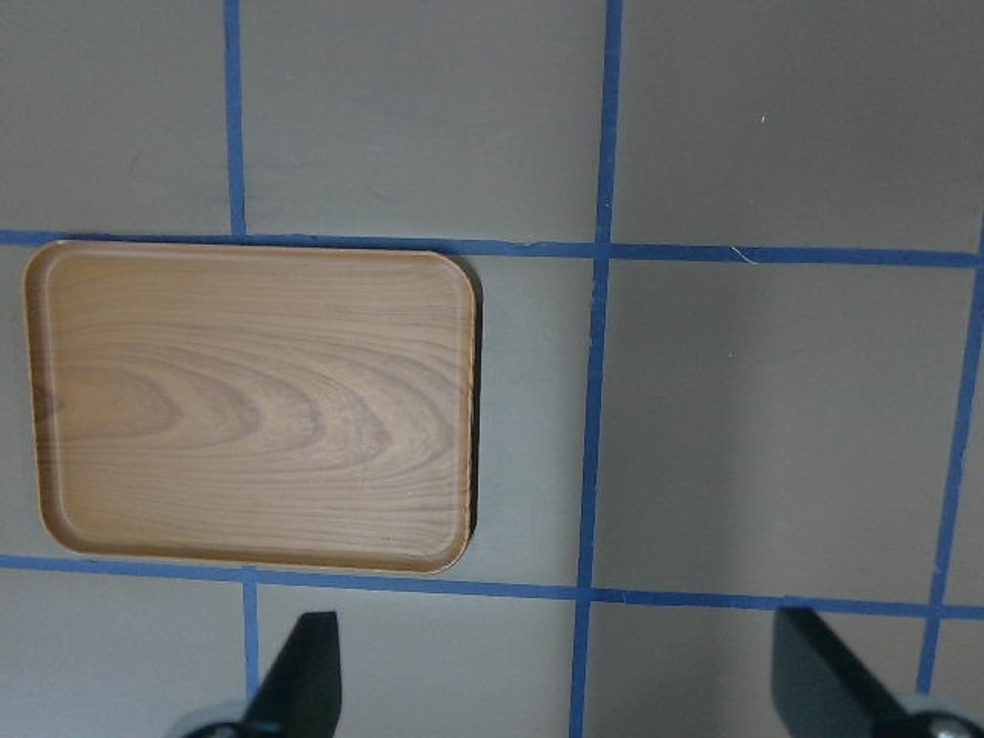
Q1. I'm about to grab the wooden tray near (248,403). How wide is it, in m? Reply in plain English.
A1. The span of the wooden tray near (248,403) from edge to edge is 0.309 m.

